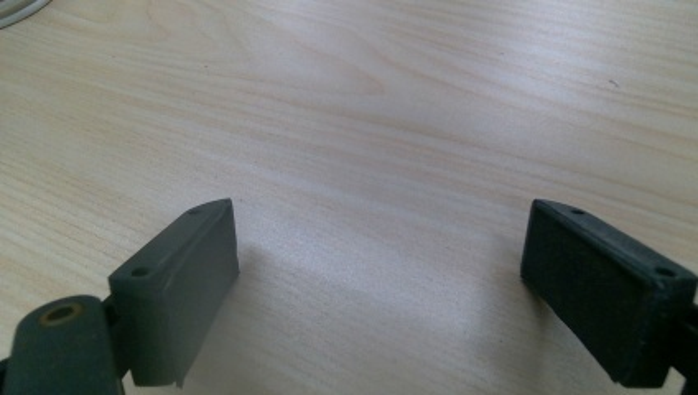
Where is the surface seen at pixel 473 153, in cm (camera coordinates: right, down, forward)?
(4.3, -1.5, 12.2)

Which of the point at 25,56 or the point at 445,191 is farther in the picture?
the point at 25,56

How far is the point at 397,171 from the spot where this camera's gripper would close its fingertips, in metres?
0.020

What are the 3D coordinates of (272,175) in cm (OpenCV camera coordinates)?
(-2.5, -0.8, 11.8)

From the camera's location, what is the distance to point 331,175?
0.387 feet

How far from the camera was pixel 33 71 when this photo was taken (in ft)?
0.463

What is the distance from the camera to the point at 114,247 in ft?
0.349

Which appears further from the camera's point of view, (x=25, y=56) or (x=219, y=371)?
(x=25, y=56)

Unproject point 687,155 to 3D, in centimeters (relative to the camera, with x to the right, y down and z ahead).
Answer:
(11.5, -1.5, 12.0)

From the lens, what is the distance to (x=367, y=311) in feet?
0.320

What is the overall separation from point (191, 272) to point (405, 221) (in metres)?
0.065

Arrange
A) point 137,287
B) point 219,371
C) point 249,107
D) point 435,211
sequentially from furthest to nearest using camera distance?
point 249,107
point 435,211
point 219,371
point 137,287

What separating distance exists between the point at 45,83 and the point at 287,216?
11.5 centimetres

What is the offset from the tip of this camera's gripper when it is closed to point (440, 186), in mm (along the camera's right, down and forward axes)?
(21, -12, 3)

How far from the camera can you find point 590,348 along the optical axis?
2.75 inches

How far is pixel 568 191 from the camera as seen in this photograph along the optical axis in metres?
0.114

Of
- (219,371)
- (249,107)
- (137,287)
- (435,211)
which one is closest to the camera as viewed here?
(137,287)

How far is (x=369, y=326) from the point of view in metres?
0.096

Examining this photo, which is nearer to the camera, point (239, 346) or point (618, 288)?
point (618, 288)

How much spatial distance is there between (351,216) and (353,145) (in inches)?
1.06

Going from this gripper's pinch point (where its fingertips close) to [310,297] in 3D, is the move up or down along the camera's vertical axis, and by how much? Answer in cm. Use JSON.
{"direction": "down", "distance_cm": 1.9}

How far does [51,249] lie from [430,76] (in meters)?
0.140

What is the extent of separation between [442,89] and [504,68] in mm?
29

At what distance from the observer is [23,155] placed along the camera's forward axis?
0.401 feet

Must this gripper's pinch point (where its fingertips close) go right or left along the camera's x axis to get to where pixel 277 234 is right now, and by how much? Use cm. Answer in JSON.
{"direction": "left", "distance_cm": 3.0}

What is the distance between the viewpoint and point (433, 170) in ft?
0.389

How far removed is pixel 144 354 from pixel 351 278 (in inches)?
2.19
